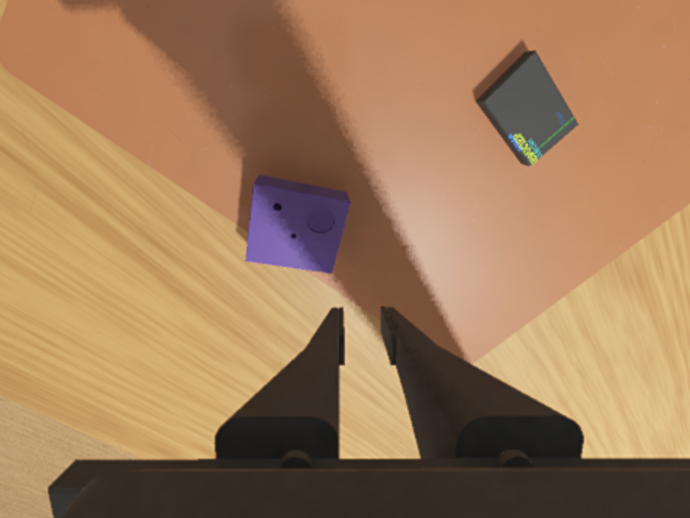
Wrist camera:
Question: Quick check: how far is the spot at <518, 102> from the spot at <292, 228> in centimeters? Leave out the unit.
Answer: 16.8

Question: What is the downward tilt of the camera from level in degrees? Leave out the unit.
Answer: 59

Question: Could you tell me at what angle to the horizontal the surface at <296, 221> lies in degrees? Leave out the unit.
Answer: 0

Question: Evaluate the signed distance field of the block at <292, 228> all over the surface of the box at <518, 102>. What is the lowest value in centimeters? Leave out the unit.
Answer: 10.4

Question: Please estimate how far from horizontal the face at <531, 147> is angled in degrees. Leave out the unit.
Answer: 0

